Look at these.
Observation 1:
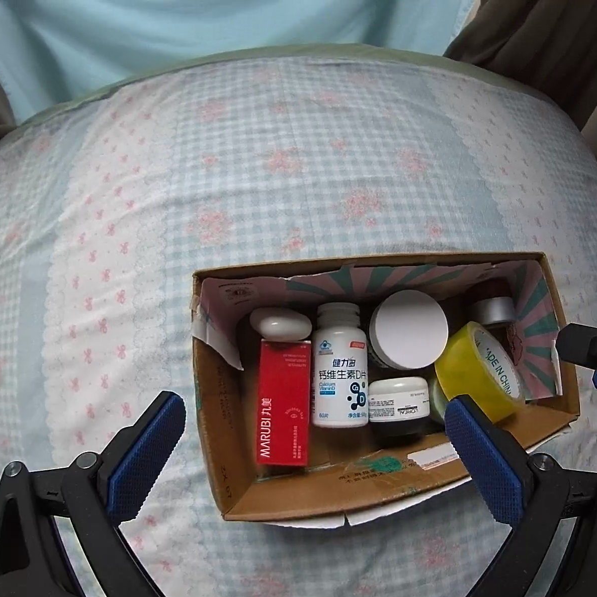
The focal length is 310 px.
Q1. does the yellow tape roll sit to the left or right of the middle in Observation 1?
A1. right

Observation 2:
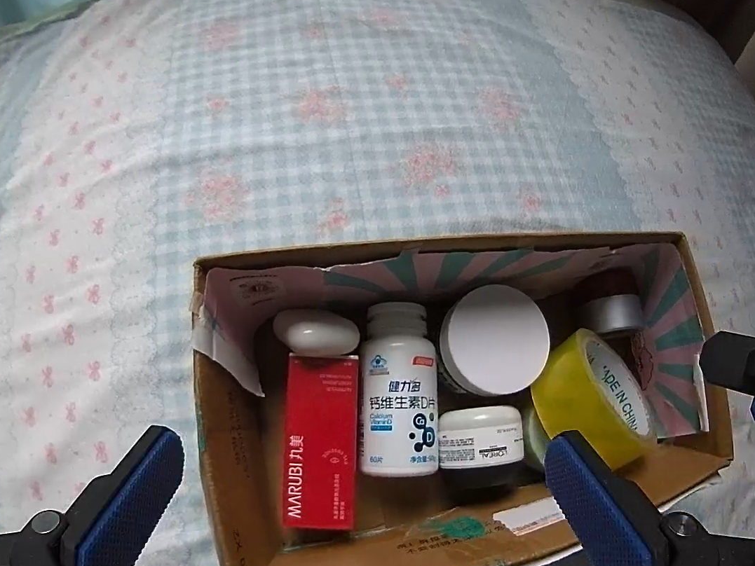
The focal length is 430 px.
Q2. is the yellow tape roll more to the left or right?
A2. right

